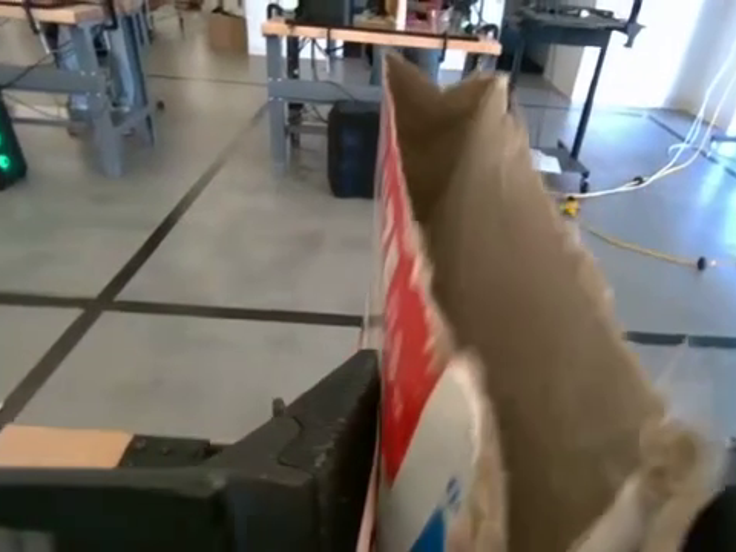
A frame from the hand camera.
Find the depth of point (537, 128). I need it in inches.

144.8 in

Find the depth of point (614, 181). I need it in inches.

127.2 in

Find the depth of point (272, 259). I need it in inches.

90.8 in

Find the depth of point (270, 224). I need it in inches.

102.2 in

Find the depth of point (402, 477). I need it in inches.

2.8 in

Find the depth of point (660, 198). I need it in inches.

121.3 in

